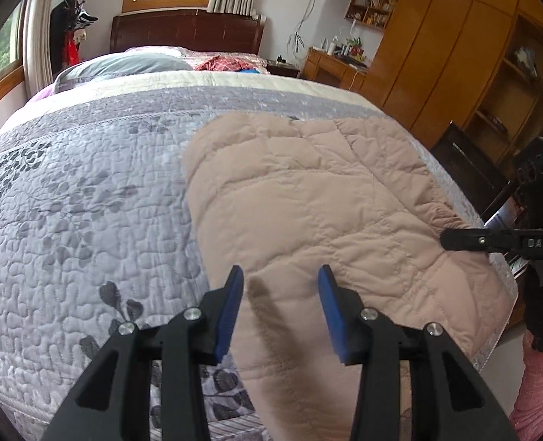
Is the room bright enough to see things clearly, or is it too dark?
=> The room is bright enough to see things clearly, with what looks like daylight.
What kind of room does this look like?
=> A bedroom
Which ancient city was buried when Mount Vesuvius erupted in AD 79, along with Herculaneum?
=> Pompeii was buried by that eruption along with Herculaneum.
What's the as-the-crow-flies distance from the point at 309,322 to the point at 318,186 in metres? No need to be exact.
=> 0.10
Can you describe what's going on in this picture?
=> Black gripper fingers reach in over a bed where a large piece of beige fabric lies on a grey patterned cover, and another gripper at the right seems to be holding the fabric's edge. Behind it are a dark wooden headboard, some bedding and wooden furniture.
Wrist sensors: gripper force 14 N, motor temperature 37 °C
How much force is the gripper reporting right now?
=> The gripper is reporting a force of 14 N.
